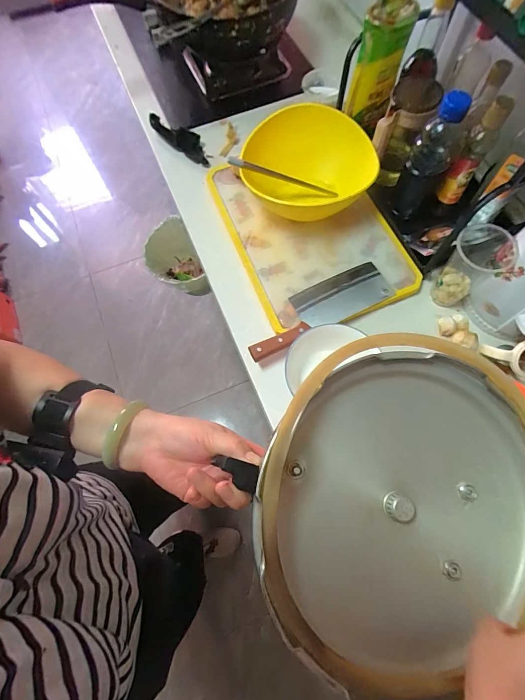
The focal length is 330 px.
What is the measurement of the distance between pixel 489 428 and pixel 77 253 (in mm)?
1821

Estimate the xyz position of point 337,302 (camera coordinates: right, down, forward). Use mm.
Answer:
(138, -86, 594)

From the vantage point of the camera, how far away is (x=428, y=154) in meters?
0.576

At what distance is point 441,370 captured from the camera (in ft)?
1.109

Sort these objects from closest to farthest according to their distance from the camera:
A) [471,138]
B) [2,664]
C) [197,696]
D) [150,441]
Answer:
1. [2,664]
2. [150,441]
3. [471,138]
4. [197,696]

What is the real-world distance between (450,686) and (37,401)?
462mm

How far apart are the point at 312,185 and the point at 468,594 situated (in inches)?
26.61

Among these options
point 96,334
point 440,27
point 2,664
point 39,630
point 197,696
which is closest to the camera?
point 2,664

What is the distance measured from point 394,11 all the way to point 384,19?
20mm

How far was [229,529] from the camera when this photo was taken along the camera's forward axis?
1157mm

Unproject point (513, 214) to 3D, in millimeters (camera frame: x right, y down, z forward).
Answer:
(468, -251, 607)

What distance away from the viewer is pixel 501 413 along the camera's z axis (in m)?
0.335

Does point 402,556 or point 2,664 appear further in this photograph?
point 402,556

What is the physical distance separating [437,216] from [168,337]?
1.139m

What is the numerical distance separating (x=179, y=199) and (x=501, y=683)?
90.3 centimetres

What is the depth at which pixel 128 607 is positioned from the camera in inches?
13.28

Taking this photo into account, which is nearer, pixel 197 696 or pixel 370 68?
pixel 370 68

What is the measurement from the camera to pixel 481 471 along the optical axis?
13.45 inches

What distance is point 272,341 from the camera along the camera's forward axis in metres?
0.558

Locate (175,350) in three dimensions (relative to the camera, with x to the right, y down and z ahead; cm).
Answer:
(-38.6, 0.5, 145.7)

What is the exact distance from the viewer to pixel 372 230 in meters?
0.658

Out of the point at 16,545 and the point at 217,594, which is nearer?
the point at 16,545

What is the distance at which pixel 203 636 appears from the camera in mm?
1041
